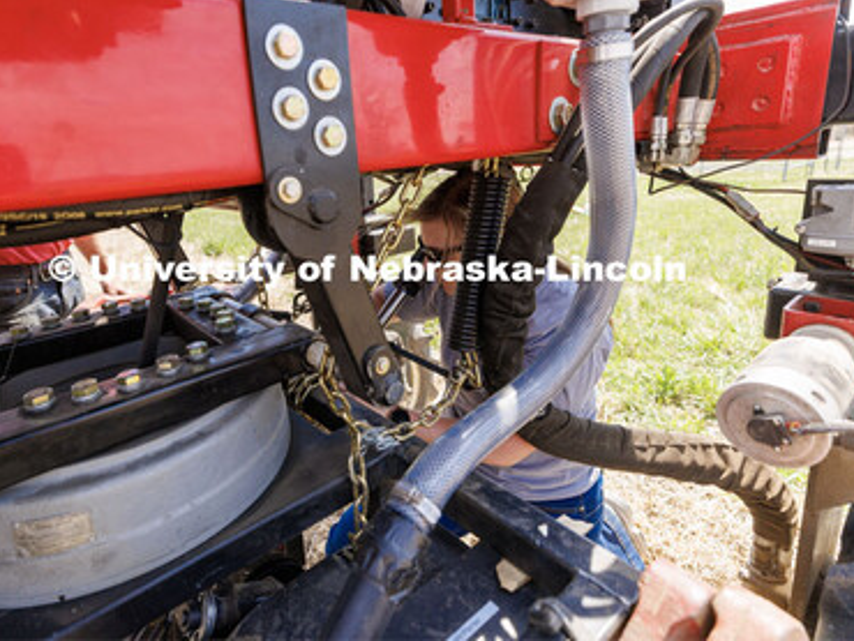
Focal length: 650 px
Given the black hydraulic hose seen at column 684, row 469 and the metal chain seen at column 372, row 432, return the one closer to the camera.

the metal chain

